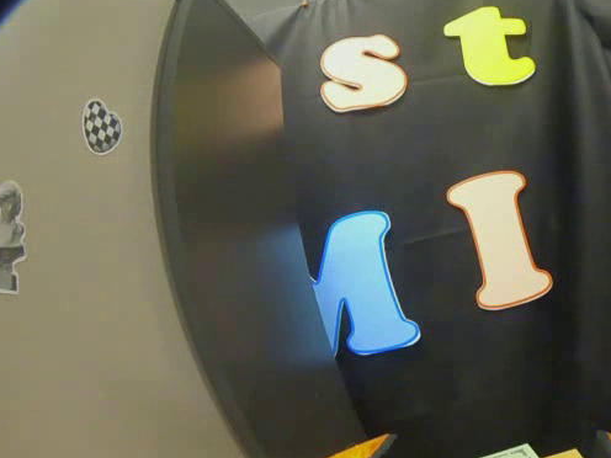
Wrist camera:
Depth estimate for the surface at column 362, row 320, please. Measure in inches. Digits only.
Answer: 29.2
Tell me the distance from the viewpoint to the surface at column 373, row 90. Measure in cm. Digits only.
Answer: 80.2
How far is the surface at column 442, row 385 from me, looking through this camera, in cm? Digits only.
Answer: 68.9
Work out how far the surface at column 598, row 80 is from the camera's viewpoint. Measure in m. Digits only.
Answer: 0.621
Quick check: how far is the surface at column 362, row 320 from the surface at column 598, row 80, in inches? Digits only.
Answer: 30.0
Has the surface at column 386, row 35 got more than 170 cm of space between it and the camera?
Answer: No.
